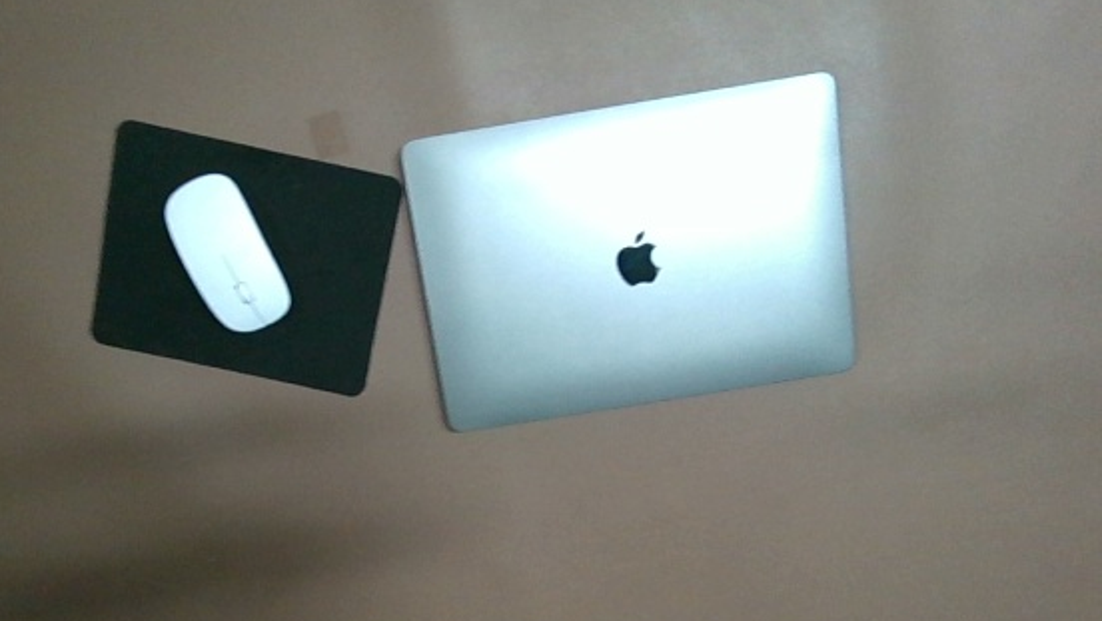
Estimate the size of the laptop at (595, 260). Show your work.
Physical span ≈ 30.2 cm
Edge pixels: (423, 288), (843, 220)
Apparent span = sqrt((843 - 423)^2 + (288 - 220)^2) = 425 px
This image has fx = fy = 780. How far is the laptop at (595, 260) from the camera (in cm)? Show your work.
Depth = focal length * physical span / apparent span = 780 * 30.2 / 425 = 55.4 cm
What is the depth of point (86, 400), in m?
0.581
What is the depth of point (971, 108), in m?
0.534
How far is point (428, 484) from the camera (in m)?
0.591
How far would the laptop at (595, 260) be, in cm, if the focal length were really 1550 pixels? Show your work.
Depth = focal length * physical span / apparent span = 1550 * 30.2 / 425 = 110.1 cm
